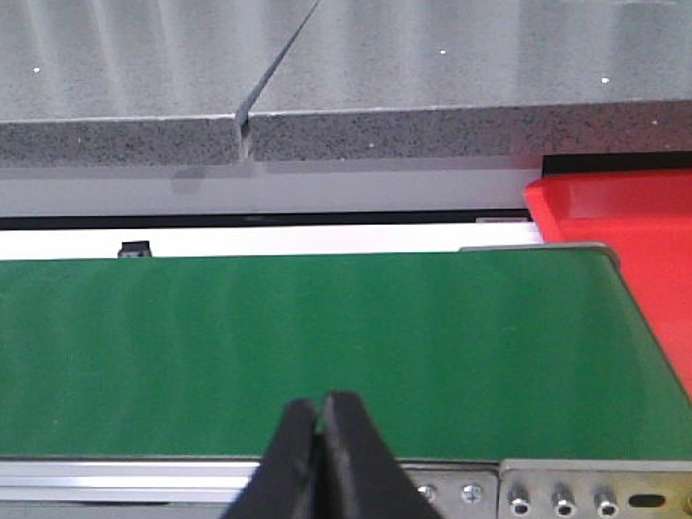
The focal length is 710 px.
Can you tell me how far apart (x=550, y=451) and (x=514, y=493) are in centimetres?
1.9

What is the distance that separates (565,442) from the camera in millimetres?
256

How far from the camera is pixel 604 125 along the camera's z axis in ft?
1.656

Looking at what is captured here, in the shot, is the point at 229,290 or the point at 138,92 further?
the point at 138,92

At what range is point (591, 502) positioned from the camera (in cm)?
24.6

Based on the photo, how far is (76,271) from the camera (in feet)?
1.226

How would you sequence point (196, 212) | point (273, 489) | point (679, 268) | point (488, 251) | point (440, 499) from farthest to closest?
point (196, 212), point (679, 268), point (488, 251), point (440, 499), point (273, 489)

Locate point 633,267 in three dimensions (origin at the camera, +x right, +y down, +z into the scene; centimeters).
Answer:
(19.2, 0.5, 49.1)

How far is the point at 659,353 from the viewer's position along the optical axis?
0.983 ft

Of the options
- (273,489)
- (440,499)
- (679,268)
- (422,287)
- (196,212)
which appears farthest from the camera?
(196,212)

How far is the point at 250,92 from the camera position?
1.863 ft

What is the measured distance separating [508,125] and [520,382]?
0.889 ft

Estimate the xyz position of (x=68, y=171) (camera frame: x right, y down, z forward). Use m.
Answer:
(-0.220, -0.070, 0.561)

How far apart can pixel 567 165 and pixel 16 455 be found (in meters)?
0.418

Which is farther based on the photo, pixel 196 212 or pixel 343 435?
pixel 196 212

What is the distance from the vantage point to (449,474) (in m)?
0.250

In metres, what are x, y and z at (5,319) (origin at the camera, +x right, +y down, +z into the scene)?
(-0.163, 0.029, 0.337)

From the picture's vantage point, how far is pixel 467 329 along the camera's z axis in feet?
1.038

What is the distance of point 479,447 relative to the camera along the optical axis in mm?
255

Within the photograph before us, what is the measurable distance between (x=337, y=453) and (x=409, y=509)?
0.051ft

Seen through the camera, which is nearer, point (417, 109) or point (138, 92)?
point (417, 109)

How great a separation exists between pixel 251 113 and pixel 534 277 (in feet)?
0.853

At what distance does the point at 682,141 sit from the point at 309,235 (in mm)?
272
